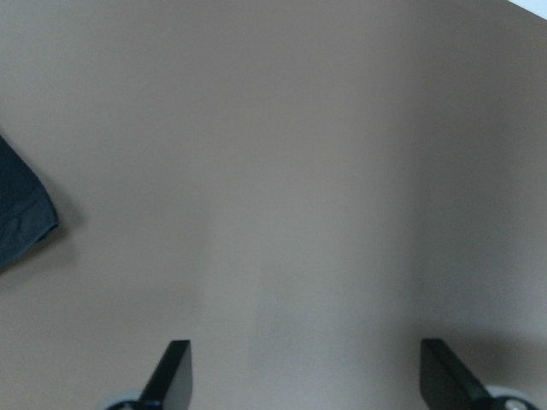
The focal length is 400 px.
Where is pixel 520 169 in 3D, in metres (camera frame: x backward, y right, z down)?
(-0.273, 0.171, -0.024)

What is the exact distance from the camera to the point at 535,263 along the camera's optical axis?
255 mm

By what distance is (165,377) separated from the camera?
0.373ft

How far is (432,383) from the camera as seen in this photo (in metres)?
0.126

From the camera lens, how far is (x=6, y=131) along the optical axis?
175mm

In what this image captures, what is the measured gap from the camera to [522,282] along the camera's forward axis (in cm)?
24.8

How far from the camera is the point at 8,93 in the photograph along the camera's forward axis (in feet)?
0.604

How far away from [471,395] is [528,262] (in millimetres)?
185

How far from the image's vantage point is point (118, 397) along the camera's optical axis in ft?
0.506

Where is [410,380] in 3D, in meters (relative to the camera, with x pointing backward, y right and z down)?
(-0.208, 0.072, 0.093)

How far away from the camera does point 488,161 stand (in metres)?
0.265

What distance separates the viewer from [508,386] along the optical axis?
0.744 ft

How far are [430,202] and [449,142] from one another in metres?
0.046

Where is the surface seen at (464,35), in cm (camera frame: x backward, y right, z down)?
(-28.7, 13.8, -12.2)
